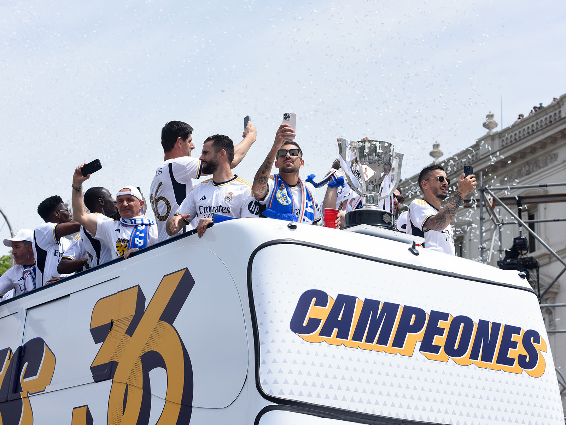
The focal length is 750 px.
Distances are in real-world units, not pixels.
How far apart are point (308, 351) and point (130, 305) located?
1.15 metres

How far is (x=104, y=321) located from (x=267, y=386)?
51.7 inches

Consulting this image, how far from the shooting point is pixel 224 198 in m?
5.05

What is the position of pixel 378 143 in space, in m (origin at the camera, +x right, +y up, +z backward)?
(0.57, 0.42, -4.50)

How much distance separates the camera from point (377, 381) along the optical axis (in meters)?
3.56

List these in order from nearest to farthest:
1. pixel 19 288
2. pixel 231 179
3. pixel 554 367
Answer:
1. pixel 554 367
2. pixel 231 179
3. pixel 19 288

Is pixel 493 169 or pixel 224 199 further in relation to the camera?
pixel 493 169

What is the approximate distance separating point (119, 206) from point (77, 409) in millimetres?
1832

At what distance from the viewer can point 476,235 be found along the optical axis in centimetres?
3003

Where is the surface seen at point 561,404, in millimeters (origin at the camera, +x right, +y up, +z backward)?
(1667, -1150, -4478)

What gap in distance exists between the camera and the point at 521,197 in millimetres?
12553

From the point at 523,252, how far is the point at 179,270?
11790 millimetres

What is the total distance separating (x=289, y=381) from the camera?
10.9 feet

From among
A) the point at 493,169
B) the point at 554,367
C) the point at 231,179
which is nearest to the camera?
the point at 554,367

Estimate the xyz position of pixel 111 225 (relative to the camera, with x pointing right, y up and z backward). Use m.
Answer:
(-1.30, -0.10, -5.65)

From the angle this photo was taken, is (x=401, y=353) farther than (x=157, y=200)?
No

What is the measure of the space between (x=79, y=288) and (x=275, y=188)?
159 centimetres

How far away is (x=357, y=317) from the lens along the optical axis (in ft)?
11.9

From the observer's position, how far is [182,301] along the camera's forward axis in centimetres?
376

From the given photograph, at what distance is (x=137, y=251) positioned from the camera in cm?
422

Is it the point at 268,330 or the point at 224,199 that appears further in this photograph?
the point at 224,199

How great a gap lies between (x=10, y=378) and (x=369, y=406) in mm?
2536

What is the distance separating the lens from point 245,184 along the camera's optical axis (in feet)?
17.1
